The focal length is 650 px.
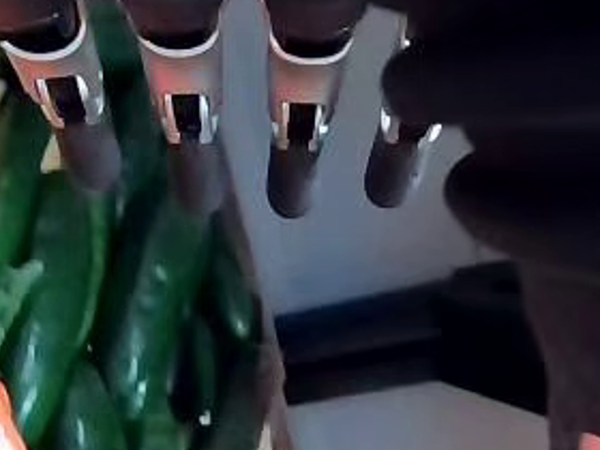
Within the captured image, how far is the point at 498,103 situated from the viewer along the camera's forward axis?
0.057m

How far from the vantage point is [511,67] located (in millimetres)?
54

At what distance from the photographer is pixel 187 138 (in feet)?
0.577

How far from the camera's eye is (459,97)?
2.36 inches

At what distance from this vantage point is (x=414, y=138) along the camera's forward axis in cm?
14.9

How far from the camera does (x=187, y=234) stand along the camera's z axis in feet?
1.377
